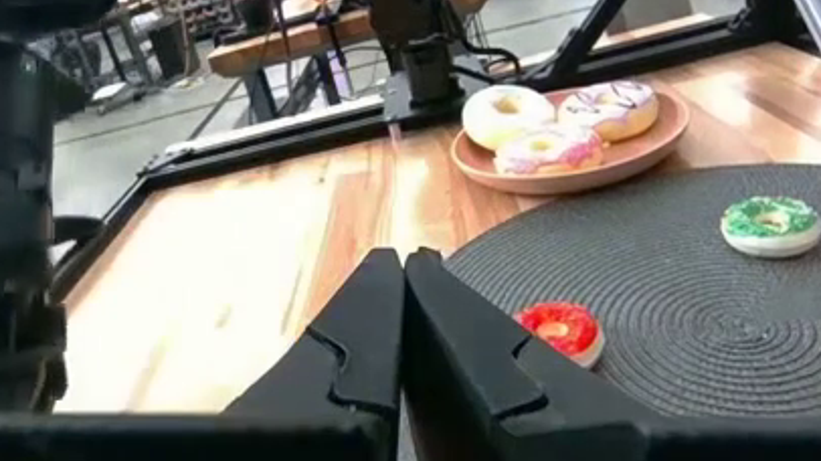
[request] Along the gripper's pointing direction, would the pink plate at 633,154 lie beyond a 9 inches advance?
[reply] Yes
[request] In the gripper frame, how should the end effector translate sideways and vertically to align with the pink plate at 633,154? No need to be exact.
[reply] The alignment correction needed for the pink plate at 633,154 in the gripper frame is 8 inches to the right and 4 inches down.
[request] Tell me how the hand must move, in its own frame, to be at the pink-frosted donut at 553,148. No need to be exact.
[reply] Shift 6 inches to the right, 4 inches down and 16 inches forward.
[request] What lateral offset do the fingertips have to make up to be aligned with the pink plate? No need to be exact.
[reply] 8 inches to the right.
